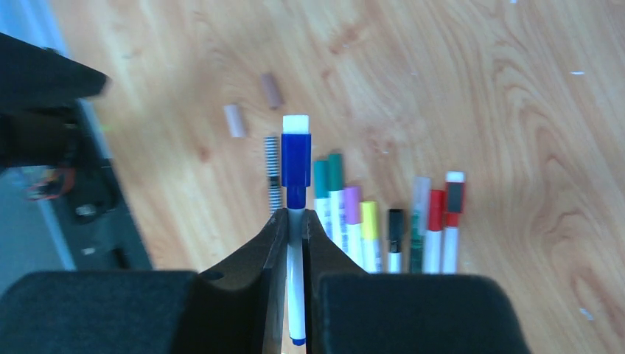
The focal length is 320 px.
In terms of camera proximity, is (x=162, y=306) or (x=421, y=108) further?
(x=421, y=108)

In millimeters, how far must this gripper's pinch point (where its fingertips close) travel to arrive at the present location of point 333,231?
120

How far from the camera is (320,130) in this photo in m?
0.269

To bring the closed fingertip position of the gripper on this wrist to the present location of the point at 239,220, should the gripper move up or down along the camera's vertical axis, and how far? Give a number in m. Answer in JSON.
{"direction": "down", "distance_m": 0.023}

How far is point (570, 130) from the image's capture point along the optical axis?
21.2 cm

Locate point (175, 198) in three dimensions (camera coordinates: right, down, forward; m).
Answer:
(-0.139, 0.024, 0.327)

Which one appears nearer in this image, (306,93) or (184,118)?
(306,93)

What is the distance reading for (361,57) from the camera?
0.829 feet

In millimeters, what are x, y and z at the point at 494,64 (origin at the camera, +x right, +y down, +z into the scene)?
(131, -78, 223)

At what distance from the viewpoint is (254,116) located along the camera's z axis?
288 mm

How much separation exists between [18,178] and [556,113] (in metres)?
0.574

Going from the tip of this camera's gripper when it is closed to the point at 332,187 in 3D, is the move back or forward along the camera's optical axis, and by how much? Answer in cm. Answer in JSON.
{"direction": "forward", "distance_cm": 11.1}

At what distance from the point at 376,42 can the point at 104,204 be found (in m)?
0.331

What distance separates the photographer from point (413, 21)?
23.8 cm

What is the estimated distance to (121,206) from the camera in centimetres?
35.2

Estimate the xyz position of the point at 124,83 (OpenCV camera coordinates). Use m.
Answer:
(-0.198, -0.098, 0.336)

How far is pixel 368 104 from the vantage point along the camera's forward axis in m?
0.254

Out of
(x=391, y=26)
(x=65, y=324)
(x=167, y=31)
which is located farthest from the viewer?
(x=167, y=31)

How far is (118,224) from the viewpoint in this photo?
35.6 cm

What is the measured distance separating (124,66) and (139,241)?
190 mm

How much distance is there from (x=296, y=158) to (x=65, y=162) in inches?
13.60

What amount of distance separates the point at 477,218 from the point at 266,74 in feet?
0.680

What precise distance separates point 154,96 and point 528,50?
328 mm

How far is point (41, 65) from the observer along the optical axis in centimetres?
14.4

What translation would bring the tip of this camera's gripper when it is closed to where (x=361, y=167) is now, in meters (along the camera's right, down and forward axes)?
(0.049, -0.026, 0.111)

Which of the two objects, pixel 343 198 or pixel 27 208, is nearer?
pixel 343 198

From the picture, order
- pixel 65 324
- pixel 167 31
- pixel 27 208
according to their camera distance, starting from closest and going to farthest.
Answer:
pixel 65 324 < pixel 167 31 < pixel 27 208
